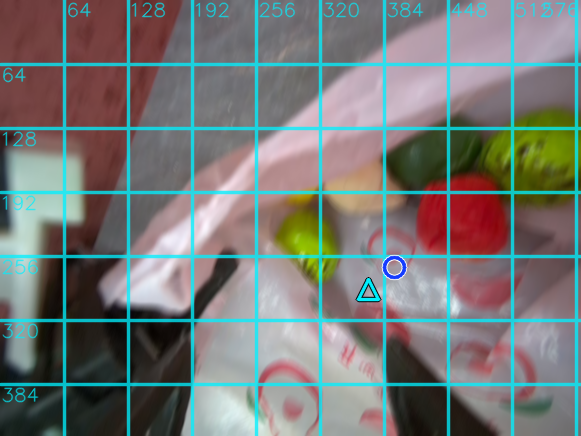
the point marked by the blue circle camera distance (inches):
10.7
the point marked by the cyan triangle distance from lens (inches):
11.0
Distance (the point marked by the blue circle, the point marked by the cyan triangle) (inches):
1.4
